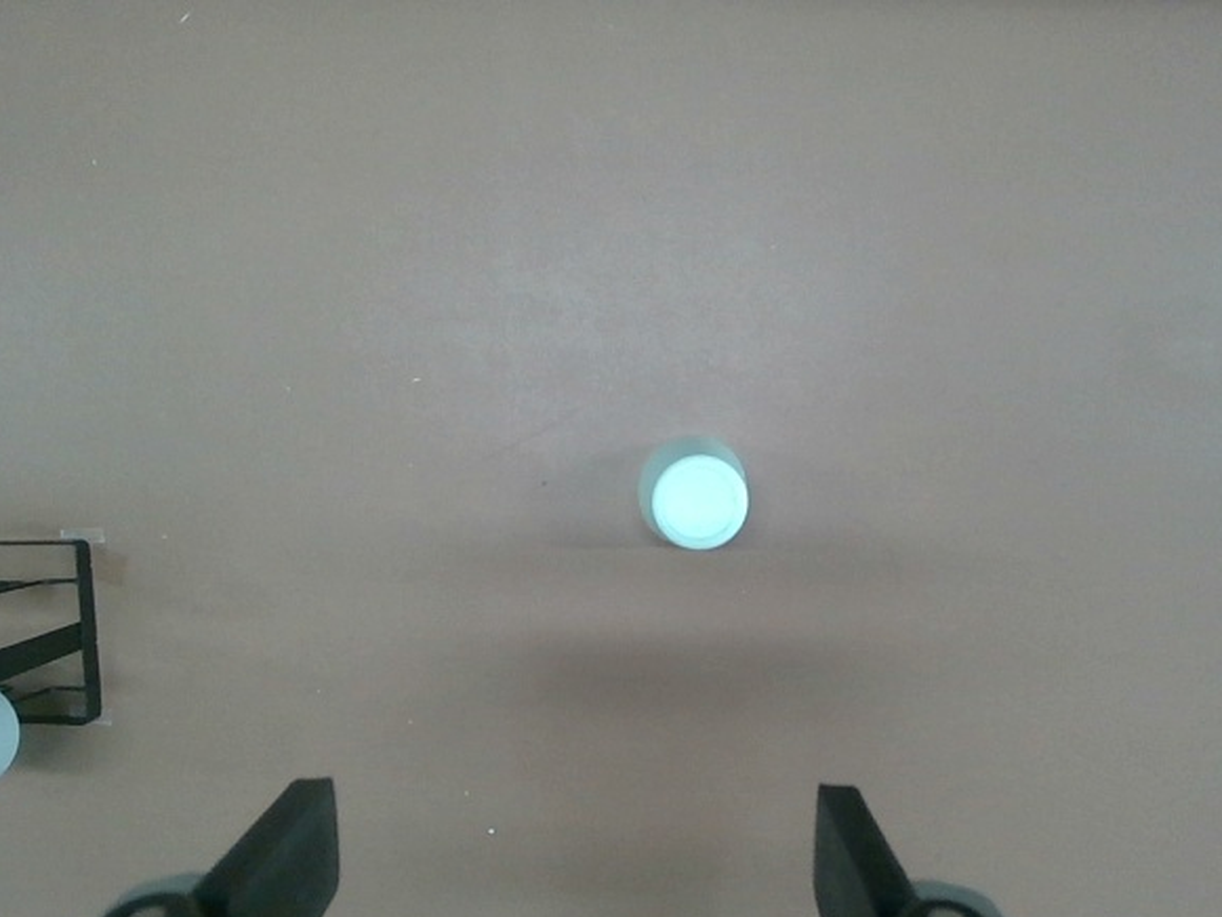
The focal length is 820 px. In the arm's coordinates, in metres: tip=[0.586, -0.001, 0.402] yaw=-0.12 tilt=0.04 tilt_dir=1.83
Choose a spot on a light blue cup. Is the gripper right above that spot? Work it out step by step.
Light blue cup: at (690, 488)
Where the gripper would land: (625, 546)
Gap right in the picture ≈ 0.041 m
Gap up in the picture ≈ 0.045 m
Picture right, in the arm's axes = (cos(yaw), sin(yaw)) = (cos(-0.12), sin(-0.12)) = (0.993, -0.120)
Picture up, in the arm's axes = (-sin(yaw), cos(yaw)) = (0.120, 0.993)
Move = gap right × picture right + gap up × picture up = 0.041 × (0.993, -0.120) + 0.045 × (0.120, 0.993) = (0.046, 0.040) m
Target = tip + move = (0.586, -0.001) + (0.046, 0.040) = (0.632, 0.039) m
Length of the move = √(0.046² + 0.040²) = 0.061 m
Lined up (within 0.02 m)? 0.061 ≥ 0.02, so no
